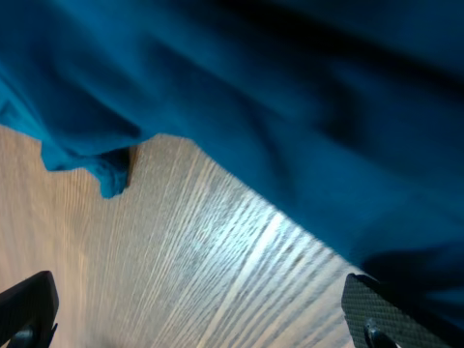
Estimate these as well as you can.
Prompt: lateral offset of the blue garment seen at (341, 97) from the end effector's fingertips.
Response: The left/right gap between the gripper fingers and the blue garment measures 38 millimeters to the right.

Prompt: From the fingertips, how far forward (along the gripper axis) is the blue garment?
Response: Looking down the gripper's axis, the fingertips are behind the blue garment by 17 millimeters.

